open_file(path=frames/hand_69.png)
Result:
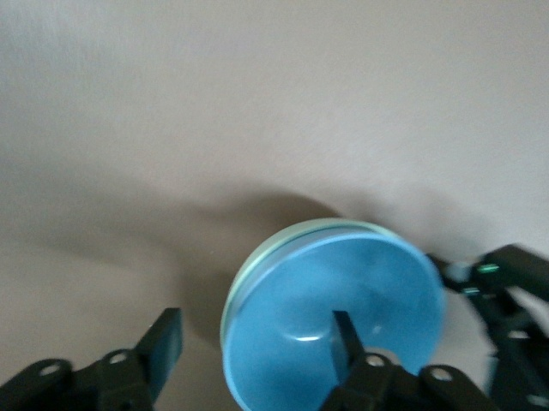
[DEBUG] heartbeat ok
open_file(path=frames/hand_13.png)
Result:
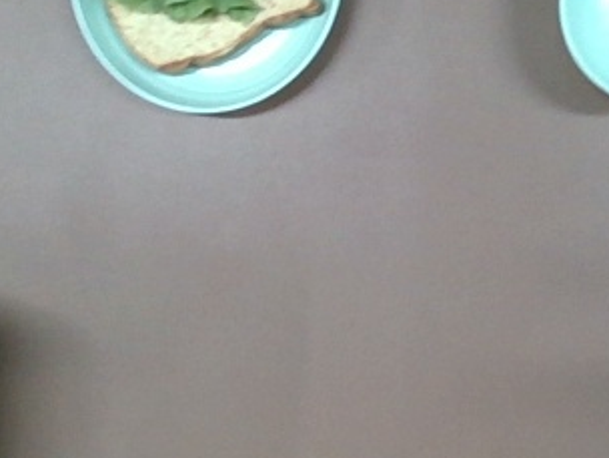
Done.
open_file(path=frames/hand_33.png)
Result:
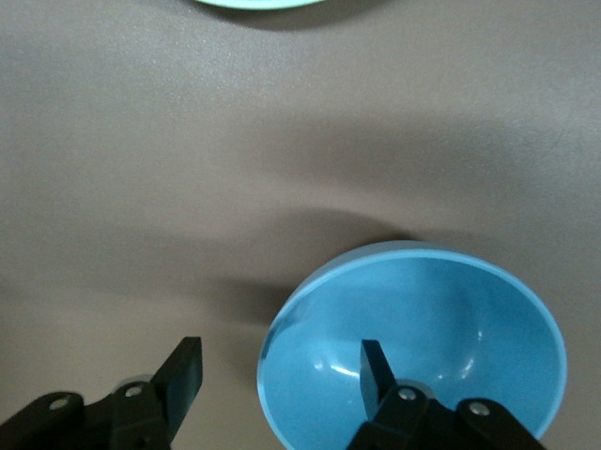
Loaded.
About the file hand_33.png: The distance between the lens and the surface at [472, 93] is 17 centimetres.
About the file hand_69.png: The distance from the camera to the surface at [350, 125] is 23 centimetres.
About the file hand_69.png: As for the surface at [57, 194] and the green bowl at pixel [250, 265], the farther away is the surface at [57, 194].
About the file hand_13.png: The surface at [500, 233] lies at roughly 57 centimetres from the camera.
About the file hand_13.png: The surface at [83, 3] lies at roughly 59 centimetres from the camera.
